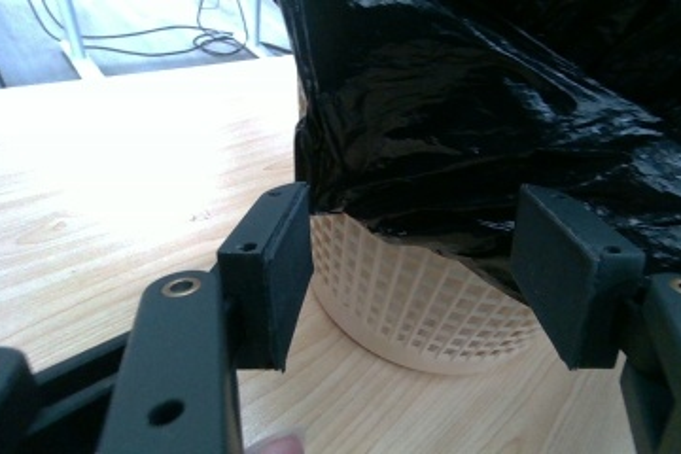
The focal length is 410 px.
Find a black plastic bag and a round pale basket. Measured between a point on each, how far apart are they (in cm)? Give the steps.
Black plastic bag: at (454, 114), depth ≈ 11.9 cm
Round pale basket: at (411, 303), depth ≈ 20.8 cm
Difference in the image plane ≈ 7.2 cm
Depth difference = 20.8 - 11.9 = 8.9 cm
Straight-line distance = √(difference in the image plane² + depth difference²) = √(7.2² + 8.9²) = 11.4 cm
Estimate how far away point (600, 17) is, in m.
0.095
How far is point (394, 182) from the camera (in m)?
0.132
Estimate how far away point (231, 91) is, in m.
0.461
